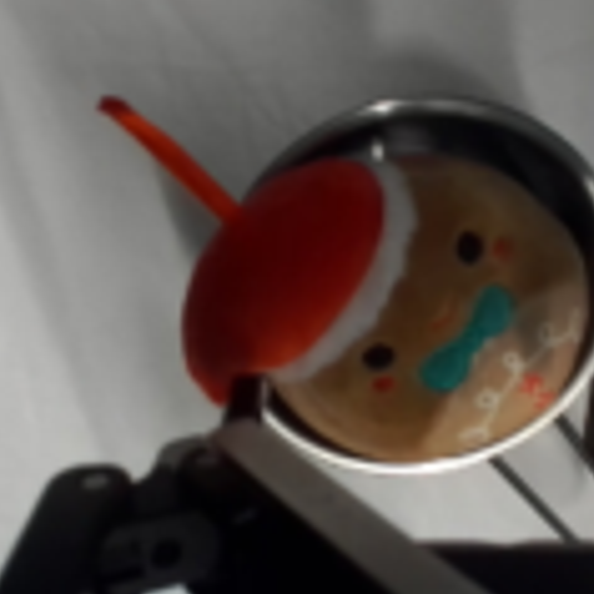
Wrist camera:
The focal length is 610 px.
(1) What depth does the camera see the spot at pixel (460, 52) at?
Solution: 8.2 inches, roughly.
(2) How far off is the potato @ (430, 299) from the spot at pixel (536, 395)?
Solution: It's about 2.0 inches.
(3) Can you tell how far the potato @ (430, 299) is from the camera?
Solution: About 6.4 inches from the camera.
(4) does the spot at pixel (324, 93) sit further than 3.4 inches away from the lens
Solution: yes
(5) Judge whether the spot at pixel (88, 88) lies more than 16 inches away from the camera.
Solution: no
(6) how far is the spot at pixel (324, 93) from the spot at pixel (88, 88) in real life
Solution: Somewhere around 3.2 inches.
